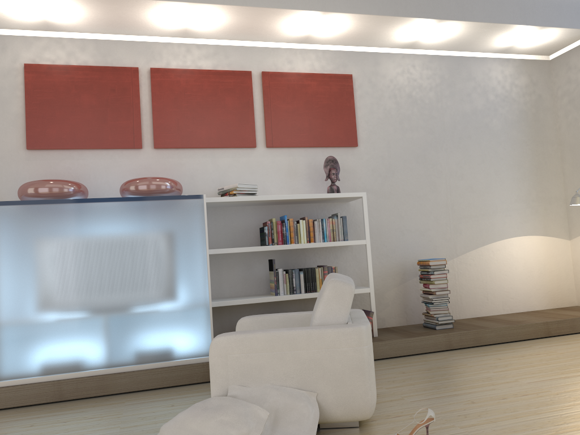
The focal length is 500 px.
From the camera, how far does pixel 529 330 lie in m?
4.96

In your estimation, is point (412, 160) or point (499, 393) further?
point (412, 160)

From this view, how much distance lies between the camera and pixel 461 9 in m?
5.09

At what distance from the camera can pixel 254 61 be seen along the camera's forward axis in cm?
521

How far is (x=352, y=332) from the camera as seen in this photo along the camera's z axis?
2763 millimetres

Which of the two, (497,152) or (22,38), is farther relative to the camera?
(497,152)

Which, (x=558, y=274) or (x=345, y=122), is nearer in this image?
(x=345, y=122)

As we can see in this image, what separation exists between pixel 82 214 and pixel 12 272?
67 cm

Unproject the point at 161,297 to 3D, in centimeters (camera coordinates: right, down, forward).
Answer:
(-105, 65, 410)

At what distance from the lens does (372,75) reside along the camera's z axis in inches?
219

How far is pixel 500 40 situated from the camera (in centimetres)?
565

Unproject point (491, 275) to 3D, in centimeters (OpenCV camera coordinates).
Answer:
(230, 66, 572)

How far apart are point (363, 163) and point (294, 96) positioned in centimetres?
103

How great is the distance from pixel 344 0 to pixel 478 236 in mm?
2960

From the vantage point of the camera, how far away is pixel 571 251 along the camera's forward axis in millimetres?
6030

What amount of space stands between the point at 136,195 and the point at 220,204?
2.65 ft

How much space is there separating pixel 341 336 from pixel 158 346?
1.91 meters

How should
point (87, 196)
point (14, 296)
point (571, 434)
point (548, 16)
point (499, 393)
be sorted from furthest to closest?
point (548, 16) → point (87, 196) → point (14, 296) → point (499, 393) → point (571, 434)

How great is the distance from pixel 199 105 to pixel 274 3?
1.20 m

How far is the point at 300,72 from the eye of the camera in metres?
5.33

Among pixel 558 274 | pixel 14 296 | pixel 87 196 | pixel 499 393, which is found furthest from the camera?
pixel 558 274

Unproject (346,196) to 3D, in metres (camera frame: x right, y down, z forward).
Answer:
(0.54, -0.20, 4.85)

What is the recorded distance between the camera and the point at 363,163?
17.8ft
